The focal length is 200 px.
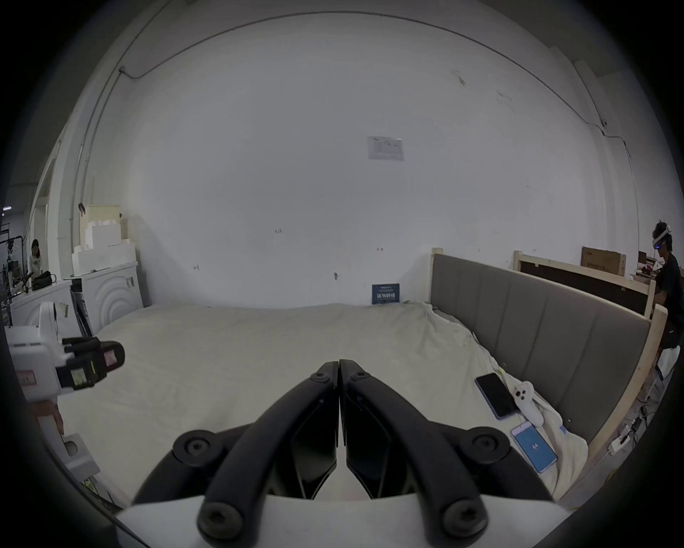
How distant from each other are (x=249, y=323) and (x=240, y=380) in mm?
441

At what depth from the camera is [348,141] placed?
3.492 feet

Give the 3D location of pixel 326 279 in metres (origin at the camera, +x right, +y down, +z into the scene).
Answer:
(-0.098, 0.032, 1.222)

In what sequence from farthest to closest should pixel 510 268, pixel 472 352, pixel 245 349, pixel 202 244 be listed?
pixel 510 268 > pixel 202 244 > pixel 245 349 > pixel 472 352

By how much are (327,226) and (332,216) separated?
63 mm

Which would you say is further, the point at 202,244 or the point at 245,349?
the point at 202,244

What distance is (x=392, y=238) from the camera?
1185mm

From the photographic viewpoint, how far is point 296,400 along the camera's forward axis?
6.7 cm

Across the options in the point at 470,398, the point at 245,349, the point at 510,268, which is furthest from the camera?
the point at 510,268

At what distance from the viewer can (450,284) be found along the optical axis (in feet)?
2.969

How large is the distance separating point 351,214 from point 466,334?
872 mm

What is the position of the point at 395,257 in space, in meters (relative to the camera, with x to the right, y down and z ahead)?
(0.323, -0.105, 1.207)

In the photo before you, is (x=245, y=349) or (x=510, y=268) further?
(x=510, y=268)

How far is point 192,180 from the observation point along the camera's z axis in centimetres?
106.7

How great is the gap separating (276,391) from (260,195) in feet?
3.496

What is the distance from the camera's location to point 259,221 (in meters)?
1.142

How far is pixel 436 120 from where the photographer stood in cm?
103.0

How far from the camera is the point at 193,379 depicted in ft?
1.554

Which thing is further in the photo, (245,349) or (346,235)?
(346,235)

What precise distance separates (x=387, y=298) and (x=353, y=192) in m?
0.678

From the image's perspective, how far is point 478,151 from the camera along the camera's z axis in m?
1.069

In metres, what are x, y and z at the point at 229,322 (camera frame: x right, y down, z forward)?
(-0.581, 0.247, 0.920)

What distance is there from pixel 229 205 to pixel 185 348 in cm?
88.8
